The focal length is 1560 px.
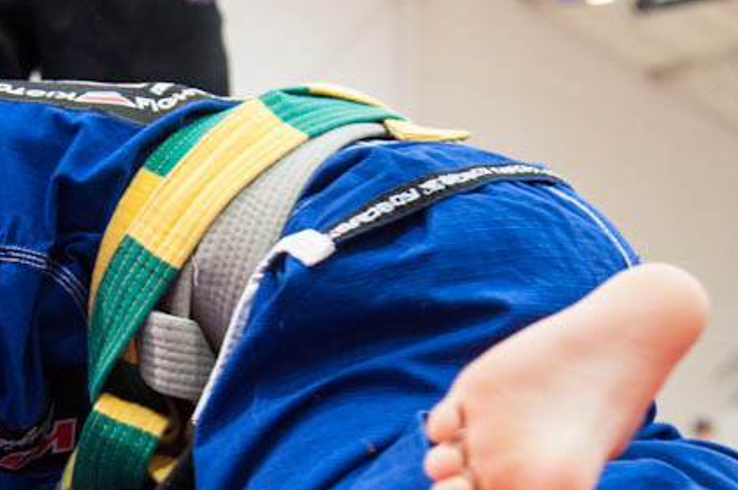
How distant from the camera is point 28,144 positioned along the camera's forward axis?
1.47 metres

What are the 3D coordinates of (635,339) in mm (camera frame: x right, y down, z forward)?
(174, 62, 1022)

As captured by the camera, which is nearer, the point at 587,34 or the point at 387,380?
the point at 387,380

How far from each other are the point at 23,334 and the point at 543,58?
15372mm

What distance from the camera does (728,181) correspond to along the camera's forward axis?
18263mm

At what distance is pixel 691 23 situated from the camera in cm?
1610

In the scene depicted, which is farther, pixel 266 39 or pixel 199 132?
pixel 266 39

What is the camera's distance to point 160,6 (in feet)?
7.02

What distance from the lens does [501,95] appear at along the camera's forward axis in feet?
52.6

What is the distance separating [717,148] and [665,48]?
1.89 meters

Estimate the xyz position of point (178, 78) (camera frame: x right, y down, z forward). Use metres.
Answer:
(-0.26, -0.23, 2.15)

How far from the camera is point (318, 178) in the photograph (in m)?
1.37

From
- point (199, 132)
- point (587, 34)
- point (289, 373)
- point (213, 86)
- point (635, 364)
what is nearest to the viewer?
point (635, 364)

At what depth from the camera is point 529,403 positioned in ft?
3.13

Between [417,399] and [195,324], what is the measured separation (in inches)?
11.6

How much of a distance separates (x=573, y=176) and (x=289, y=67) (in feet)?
13.5

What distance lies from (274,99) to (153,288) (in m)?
0.24

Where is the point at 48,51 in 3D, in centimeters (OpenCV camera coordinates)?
(-44, -26, 214)

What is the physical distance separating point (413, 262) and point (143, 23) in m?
1.02

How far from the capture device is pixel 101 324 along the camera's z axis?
4.61 ft

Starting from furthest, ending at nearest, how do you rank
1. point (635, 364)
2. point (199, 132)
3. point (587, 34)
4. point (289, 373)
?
point (587, 34) > point (199, 132) > point (289, 373) > point (635, 364)

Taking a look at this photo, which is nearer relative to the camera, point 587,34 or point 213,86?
point 213,86

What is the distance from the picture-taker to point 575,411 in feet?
3.17
